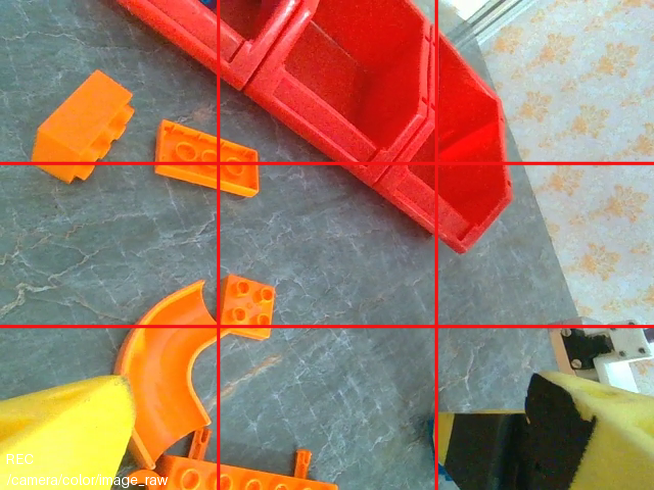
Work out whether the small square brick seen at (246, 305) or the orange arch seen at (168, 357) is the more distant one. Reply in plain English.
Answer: The small square brick is further away.
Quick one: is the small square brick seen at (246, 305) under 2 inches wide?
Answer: Yep.
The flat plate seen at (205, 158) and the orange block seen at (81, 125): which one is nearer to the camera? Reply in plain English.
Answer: Closer: the orange block
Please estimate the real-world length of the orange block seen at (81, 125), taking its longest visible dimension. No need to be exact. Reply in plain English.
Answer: Somewhere around 2 inches.
